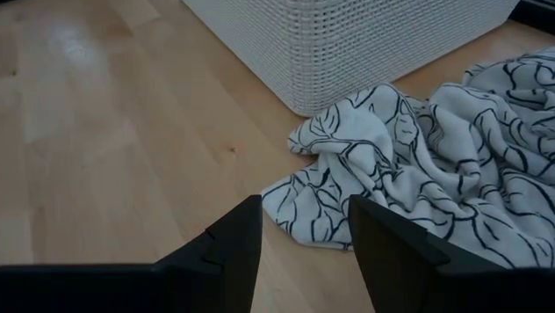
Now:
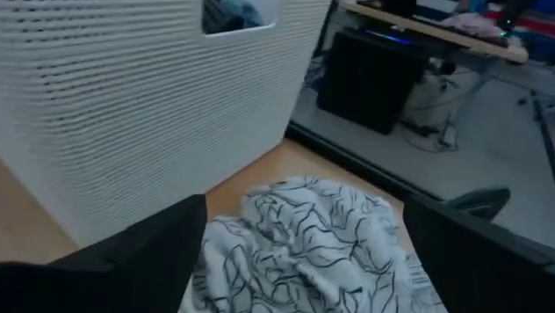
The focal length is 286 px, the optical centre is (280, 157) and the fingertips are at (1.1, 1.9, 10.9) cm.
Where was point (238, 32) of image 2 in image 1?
out of view
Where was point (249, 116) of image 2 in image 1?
out of view
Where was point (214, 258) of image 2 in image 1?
[454, 121]
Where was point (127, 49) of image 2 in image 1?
out of view
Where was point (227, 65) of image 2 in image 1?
out of view
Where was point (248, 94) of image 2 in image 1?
out of view
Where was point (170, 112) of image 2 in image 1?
out of view
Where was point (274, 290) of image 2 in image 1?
[548, 165]
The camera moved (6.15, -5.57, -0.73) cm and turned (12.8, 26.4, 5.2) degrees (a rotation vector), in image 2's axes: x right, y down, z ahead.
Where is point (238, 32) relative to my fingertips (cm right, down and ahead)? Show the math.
Same point in image 1: out of view, so can't triangulate
Estimated depth ≈ 21.0 cm
Right of the camera = (x - centre x) · depth / focal length = (238 - 280) · 21.0 / 286 = -3.1 cm
Down from the camera = (y - centre y) · depth / focal length = (32 - 157) · 21.0 / 286 = -9.2 cm
From the fingertips = (right, down, depth) - fingertips = (-3.1, -9.2, 21.0) - (1.1, 1.9, 10.9) = (-4.2, -11.1, 10.1) cm
Would closing now pinch that exact spot? no
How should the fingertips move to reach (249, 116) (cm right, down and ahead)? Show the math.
Same point in image 1: out of view, so can't triangulate
Estimated depth ≈ 28.7 cm
Right of the camera = (x - centre x) · depth / focal length = (249 - 280) · 28.7 / 286 = -3.1 cm
Down from the camera = (y - centre y) · depth / focal length = (116 - 157) · 28.7 / 286 = -4.1 cm
From the fingertips = (right, down, depth) - fingertips = (-3.1, -4.1, 28.7) - (1.1, 1.9, 10.9) = (-4.2, -6.0, 17.8) cm
Would closing now pinch that exact spot? no
